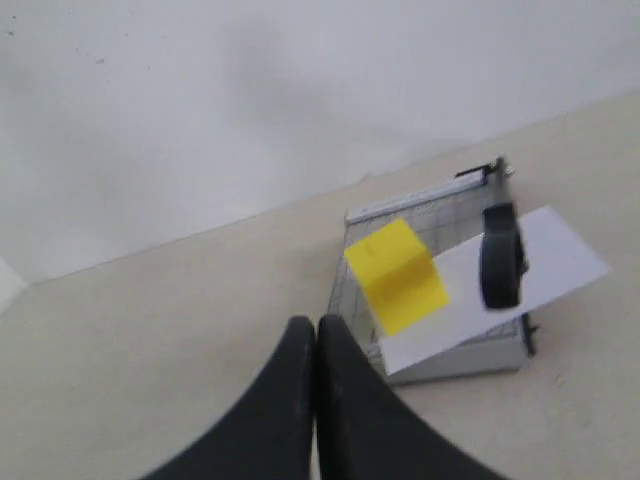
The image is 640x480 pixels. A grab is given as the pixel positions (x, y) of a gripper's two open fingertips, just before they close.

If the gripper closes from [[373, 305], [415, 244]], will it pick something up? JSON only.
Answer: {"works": false, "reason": "too_narrow"}

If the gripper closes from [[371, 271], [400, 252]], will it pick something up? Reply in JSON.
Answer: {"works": false, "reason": "too_narrow"}

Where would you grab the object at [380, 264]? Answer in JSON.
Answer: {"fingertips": [[355, 298], [437, 251]]}

